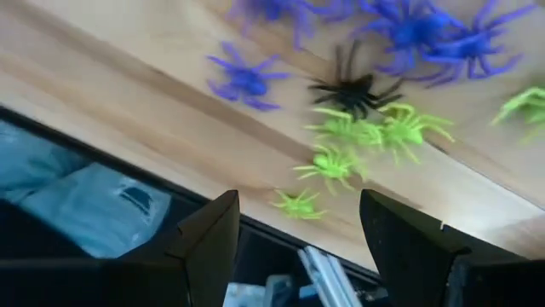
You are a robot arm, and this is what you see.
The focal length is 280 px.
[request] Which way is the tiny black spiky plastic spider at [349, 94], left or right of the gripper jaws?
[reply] Right for the tiny black spiky plastic spider at [349, 94].
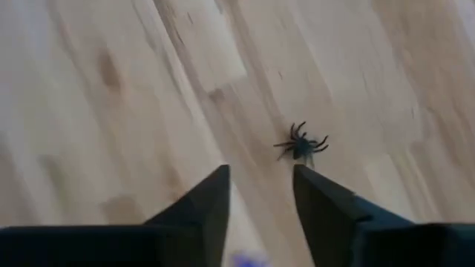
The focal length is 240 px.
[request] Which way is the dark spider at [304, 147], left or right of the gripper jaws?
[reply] Right for the dark spider at [304, 147].
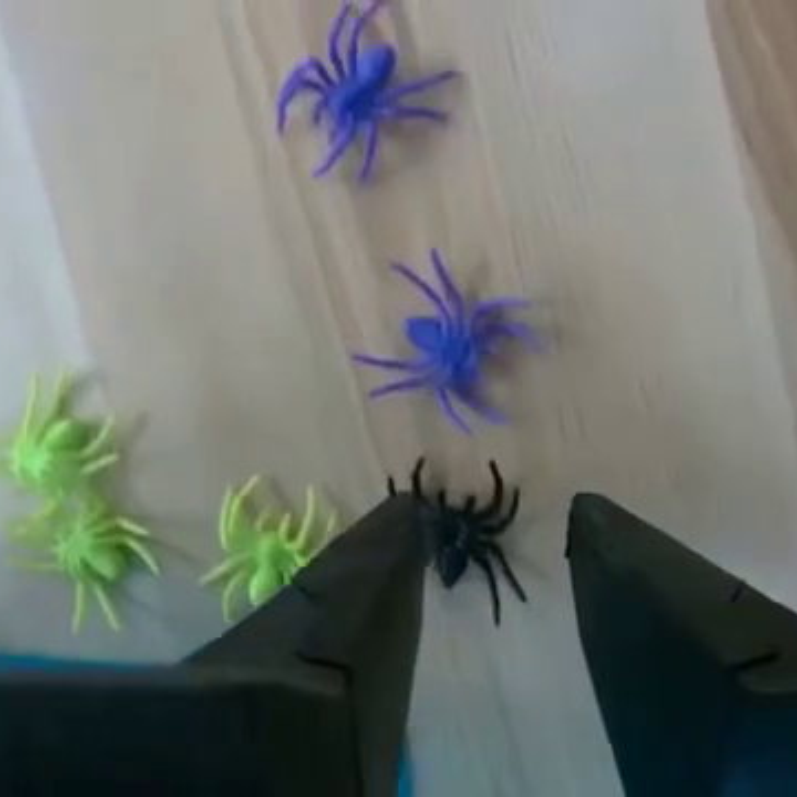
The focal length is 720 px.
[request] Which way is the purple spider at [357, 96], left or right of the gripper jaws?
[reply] Left for the purple spider at [357, 96].
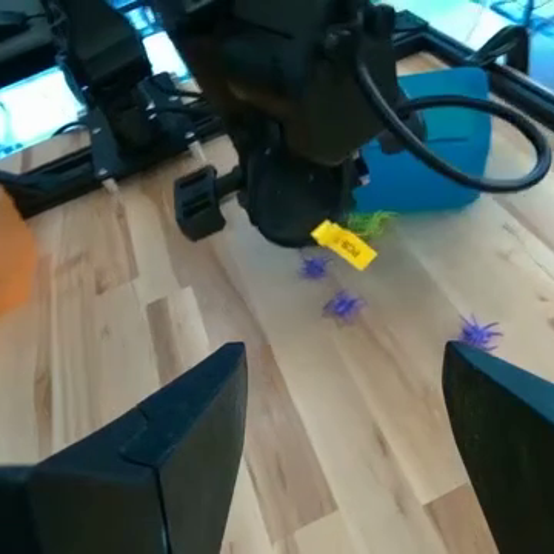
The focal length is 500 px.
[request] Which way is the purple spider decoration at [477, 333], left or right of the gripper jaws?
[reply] Right for the purple spider decoration at [477, 333].
